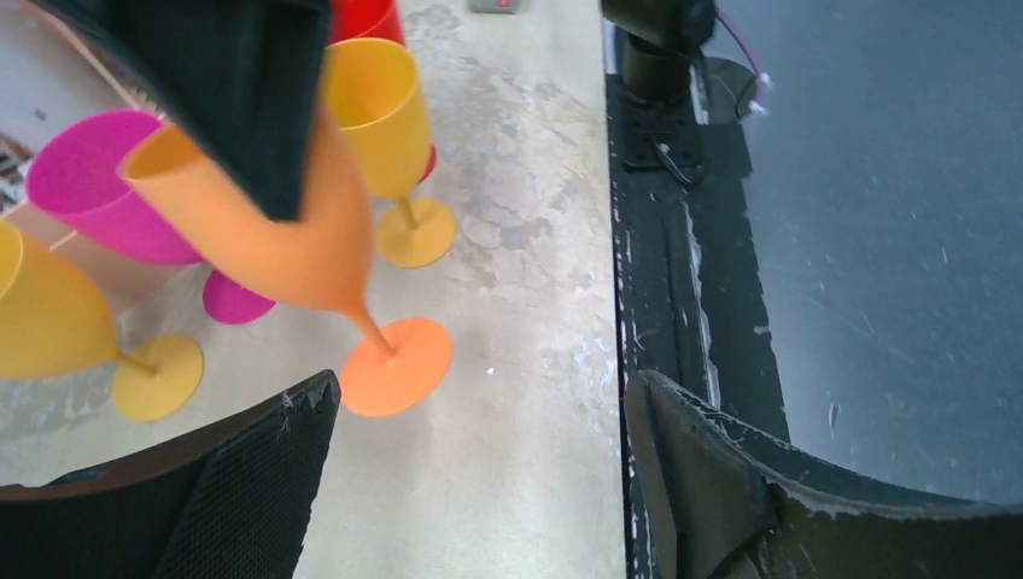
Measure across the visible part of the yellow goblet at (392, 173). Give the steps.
Real span ≈ 18.4 cm
Edges: (359, 38), (416, 266)
Span in the image = √((416 − 359)² + (266 − 38)²) = 235 px
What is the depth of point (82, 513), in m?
0.061
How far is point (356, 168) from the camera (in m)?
0.227
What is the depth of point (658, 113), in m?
0.487
